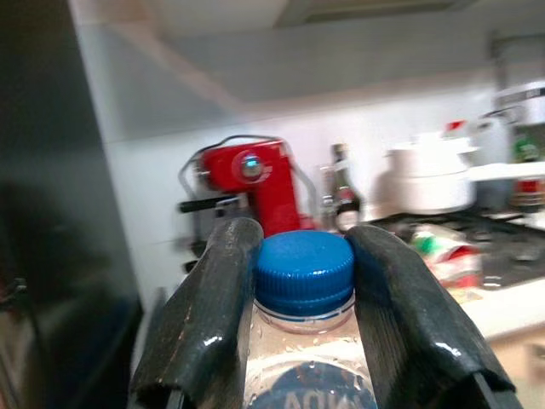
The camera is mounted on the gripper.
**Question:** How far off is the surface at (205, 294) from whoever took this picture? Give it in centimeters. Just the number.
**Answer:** 6

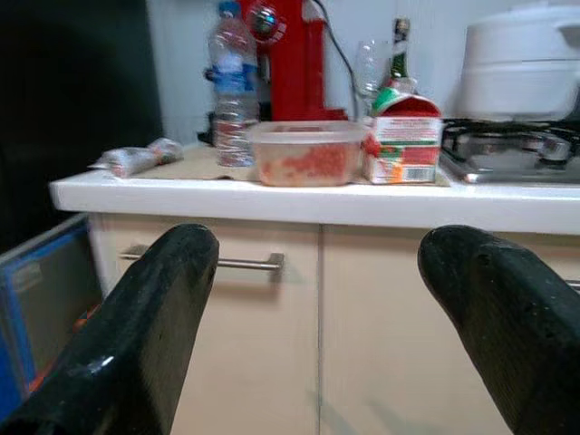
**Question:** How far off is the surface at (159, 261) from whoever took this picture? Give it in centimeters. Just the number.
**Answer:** 7

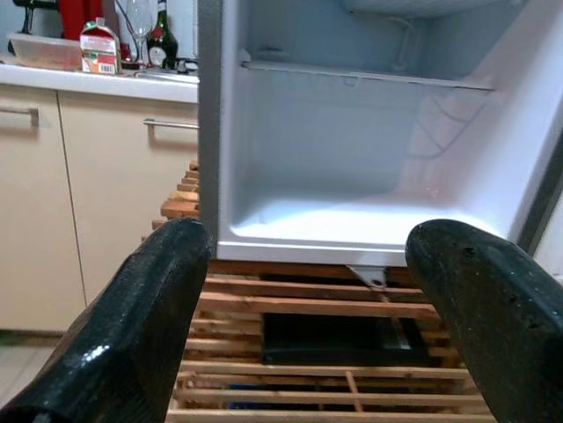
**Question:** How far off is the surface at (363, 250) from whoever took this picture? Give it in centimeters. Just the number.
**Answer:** 43

